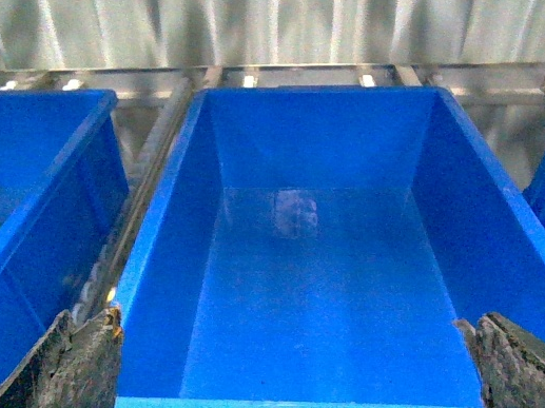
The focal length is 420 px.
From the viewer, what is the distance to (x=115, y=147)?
0.63 meters

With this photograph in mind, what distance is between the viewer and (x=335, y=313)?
518 millimetres

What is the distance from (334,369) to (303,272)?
15.5 cm

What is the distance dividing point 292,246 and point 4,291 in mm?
371

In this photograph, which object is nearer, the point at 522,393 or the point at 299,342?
the point at 522,393

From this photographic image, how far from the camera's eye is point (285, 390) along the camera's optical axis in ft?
1.43

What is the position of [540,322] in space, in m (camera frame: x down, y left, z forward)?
(0.095, -0.214, 0.331)

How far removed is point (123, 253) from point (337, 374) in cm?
32.4

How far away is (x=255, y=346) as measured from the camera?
0.49 m

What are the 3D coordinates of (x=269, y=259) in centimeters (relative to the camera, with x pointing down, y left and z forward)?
(8.1, 0.5, 60.1)

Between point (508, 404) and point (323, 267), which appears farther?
point (323, 267)

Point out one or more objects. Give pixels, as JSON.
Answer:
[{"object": "corrugated metal wall", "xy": [266, 18]}]

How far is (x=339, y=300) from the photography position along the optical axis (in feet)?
1.75

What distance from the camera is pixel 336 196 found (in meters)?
0.72

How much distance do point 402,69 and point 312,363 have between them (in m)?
0.80

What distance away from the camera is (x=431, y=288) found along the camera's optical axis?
542 mm

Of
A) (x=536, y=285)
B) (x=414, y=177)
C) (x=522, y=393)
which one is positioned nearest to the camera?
(x=522, y=393)

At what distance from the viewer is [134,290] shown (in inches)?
12.92
